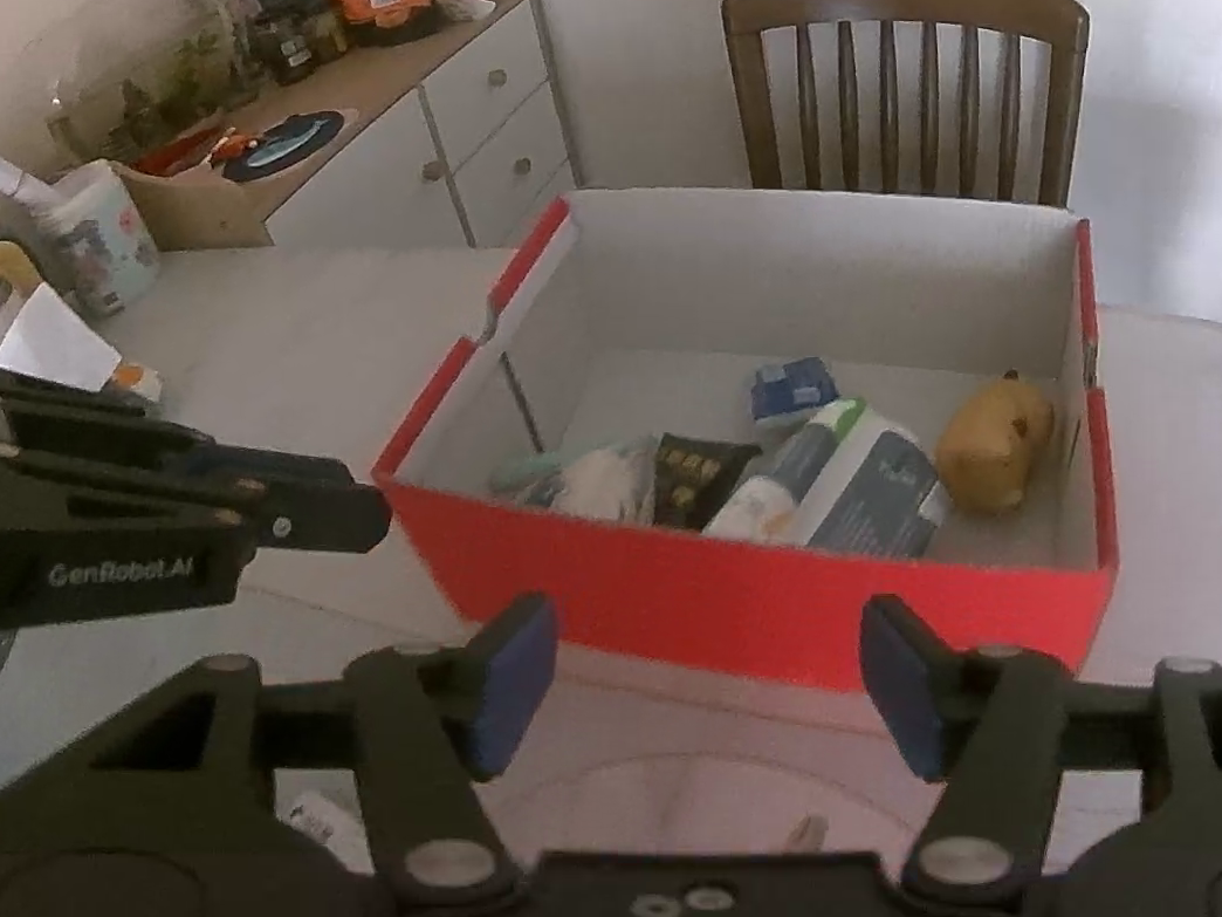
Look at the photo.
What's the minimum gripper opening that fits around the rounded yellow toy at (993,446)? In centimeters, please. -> Best guess: 4.8 centimeters.
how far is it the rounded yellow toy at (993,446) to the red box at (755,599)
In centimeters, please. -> Somewhere around 14.0 centimeters.
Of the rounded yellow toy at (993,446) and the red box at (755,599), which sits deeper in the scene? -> The rounded yellow toy is farther.
